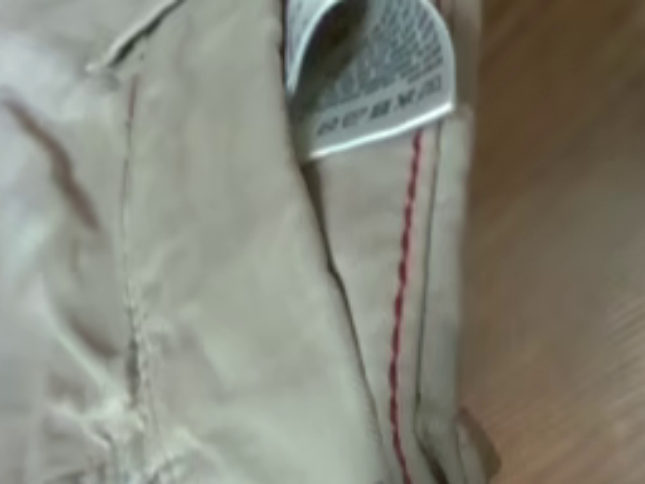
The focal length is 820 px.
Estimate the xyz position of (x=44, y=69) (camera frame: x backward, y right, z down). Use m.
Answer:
(-0.288, -0.091, -0.058)

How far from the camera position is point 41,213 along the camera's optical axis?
289 mm

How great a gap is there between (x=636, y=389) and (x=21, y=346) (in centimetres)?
21.6

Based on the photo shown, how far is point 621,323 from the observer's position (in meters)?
0.276

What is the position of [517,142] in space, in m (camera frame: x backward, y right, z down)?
(-0.269, 0.066, -0.034)

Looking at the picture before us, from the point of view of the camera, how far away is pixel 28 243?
0.292 m

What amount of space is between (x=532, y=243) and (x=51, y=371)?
170 mm

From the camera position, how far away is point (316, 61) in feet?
0.656

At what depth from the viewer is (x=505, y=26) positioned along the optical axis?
258 millimetres

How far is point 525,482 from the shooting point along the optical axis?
0.314m

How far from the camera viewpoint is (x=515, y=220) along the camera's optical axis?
0.279 metres

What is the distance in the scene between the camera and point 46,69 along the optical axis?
0.287 meters

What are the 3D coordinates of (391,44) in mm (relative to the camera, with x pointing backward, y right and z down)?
(-186, 16, -45)

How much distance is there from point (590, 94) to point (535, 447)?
13.7 cm

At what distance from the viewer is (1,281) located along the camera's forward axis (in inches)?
11.78
